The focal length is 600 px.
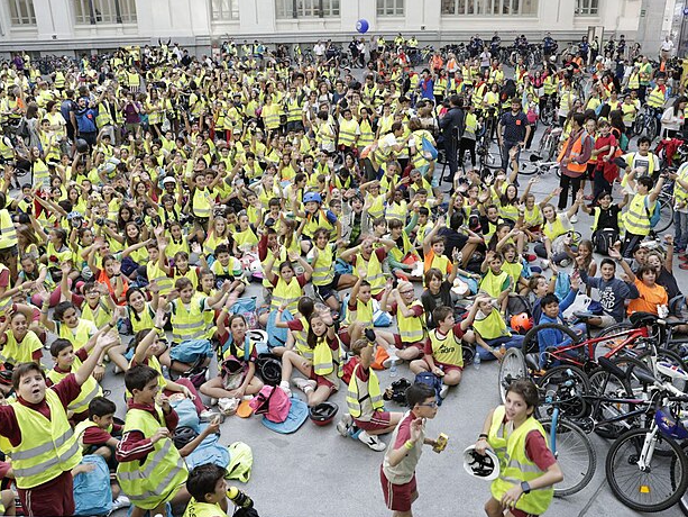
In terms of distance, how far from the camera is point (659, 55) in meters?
25.7

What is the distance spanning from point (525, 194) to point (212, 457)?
642 centimetres

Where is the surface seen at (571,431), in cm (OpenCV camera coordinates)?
(181, 137, 473)

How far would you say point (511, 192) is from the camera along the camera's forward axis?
914 cm

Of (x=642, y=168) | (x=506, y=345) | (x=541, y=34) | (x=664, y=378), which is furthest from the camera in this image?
(x=541, y=34)

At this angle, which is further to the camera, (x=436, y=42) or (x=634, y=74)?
(x=436, y=42)

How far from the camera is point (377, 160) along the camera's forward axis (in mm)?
11812

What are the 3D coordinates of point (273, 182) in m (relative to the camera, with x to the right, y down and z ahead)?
(-1.24, -1.33, 10.48)

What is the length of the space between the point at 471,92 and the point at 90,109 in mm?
10235

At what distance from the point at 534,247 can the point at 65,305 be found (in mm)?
6555

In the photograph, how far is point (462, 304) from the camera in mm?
7801

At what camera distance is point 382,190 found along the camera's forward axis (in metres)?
9.91

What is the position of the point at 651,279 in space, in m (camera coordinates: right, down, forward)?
(3.27, 0.22, 6.32)

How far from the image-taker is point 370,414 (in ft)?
17.5

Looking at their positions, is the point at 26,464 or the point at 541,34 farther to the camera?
the point at 541,34

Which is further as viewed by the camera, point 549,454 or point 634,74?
point 634,74

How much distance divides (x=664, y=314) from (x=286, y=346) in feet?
12.7

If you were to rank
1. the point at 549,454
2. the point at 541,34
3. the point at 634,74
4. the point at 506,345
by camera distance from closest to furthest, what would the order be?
1. the point at 549,454
2. the point at 506,345
3. the point at 634,74
4. the point at 541,34

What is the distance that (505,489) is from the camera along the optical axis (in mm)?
3745

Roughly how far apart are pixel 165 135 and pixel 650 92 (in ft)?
42.1

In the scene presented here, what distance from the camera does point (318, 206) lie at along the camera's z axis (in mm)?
9019

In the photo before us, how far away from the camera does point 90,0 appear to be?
30187 millimetres

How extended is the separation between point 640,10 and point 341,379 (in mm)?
29394
